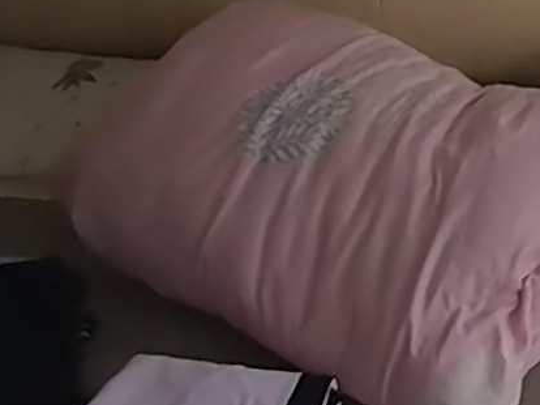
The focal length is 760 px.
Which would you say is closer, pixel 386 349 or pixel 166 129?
pixel 386 349

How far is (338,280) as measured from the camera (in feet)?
2.788

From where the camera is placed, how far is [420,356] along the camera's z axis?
772mm

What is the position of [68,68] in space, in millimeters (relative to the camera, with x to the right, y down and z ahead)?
(-371, -248, 1465)

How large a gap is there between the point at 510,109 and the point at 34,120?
2.739ft

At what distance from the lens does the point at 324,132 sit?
951 millimetres

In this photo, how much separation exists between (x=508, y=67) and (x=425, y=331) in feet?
2.993

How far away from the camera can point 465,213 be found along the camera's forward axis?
818 millimetres

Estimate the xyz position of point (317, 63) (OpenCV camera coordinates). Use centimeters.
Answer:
(6.7, -19.4, 105.7)

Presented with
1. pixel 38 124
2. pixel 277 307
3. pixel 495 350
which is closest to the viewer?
pixel 495 350

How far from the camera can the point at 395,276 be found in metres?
0.817

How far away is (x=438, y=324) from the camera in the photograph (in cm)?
78.2

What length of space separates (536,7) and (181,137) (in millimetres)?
825

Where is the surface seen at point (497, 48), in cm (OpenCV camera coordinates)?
(46.5, -31.5, 150.9)

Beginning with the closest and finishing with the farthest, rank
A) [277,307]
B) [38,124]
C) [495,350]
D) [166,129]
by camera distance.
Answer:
[495,350] < [277,307] < [166,129] < [38,124]

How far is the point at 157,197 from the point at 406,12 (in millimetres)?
801

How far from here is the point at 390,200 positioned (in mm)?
863

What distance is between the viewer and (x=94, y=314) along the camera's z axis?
3.365 feet

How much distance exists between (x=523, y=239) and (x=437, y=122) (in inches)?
8.36

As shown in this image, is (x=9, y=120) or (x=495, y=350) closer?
(x=495, y=350)

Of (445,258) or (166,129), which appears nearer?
(445,258)

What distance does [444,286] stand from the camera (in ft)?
2.591

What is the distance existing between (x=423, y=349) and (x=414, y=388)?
1.66 inches
